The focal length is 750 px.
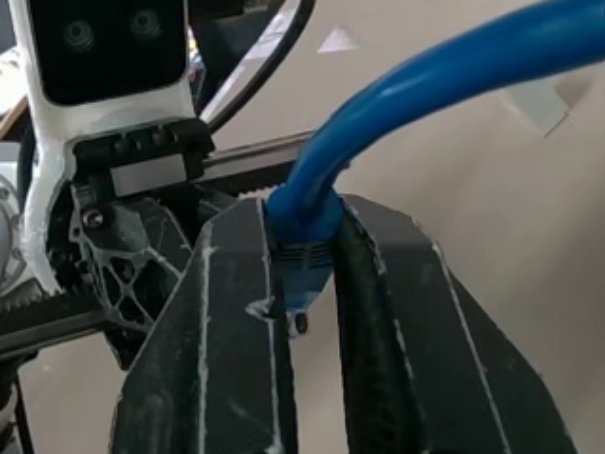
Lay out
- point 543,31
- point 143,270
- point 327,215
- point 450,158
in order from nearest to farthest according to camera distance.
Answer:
point 543,31 < point 327,215 < point 143,270 < point 450,158

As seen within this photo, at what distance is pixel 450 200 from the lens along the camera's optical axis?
332mm

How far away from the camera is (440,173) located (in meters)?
0.348

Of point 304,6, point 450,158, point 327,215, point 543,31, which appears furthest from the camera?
point 450,158

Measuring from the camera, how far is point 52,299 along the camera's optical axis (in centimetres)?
21.0

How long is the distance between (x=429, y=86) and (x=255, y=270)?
0.082 ft

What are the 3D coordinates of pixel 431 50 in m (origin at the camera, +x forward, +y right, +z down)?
(0.067, 0.011, -0.016)

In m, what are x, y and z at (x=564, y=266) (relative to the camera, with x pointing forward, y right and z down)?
(0.266, 0.088, 0.013)

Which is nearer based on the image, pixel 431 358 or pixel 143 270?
pixel 431 358

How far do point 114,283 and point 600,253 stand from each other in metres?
0.162

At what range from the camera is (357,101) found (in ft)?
0.234

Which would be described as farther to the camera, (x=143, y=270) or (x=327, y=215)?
(x=143, y=270)

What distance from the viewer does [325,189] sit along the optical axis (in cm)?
8.3

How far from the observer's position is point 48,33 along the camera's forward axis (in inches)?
7.06

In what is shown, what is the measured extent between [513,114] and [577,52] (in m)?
0.289

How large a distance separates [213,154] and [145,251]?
0.038 metres

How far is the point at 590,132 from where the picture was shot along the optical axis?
0.297 m

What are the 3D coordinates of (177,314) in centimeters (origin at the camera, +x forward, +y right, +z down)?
(7.1, -1.2, 0.8)

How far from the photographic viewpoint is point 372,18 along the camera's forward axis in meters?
0.521

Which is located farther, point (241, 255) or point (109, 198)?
point (109, 198)

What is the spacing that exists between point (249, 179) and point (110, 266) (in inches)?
1.66

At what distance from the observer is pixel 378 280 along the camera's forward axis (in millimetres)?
76

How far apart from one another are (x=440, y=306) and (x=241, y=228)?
0.93 inches
